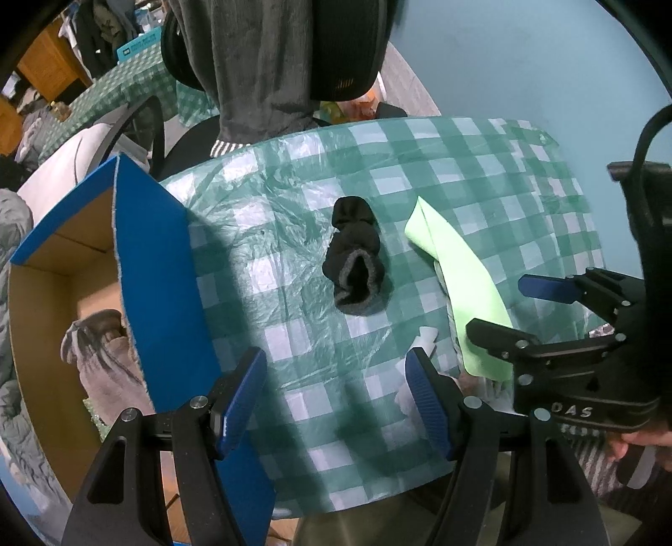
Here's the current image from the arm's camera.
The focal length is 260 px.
Input: Which is closer: the spot at column 411, row 411, the blue cardboard box located at column 156, row 261?
[A] the blue cardboard box located at column 156, row 261
[B] the spot at column 411, row 411
Output: A
Input: Which is closer: the rolled black sock located at column 357, row 261, the green checked tablecloth located at column 483, row 177?
[A] the green checked tablecloth
[B] the rolled black sock
Output: B
Input: Which is closer: the spot at column 499, row 430, the light green cloth located at column 462, row 290?
[A] the spot at column 499, row 430
[B] the light green cloth located at column 462, row 290
Output: A
Input: Which is closer: the spot at column 329, row 150, the spot at column 172, row 145?
[A] the spot at column 329, row 150
[B] the spot at column 172, row 145
Output: A
Input: Which is closer: the spot at column 171, row 155, the spot at column 328, row 455?
[A] the spot at column 328, row 455
[B] the spot at column 171, row 155
Output: A
Input: Depth reading at the spot at column 407, row 127?
[A] 0.139 meters
[B] 0.078 meters
[C] 0.043 meters
[D] 0.250 meters
Output: D
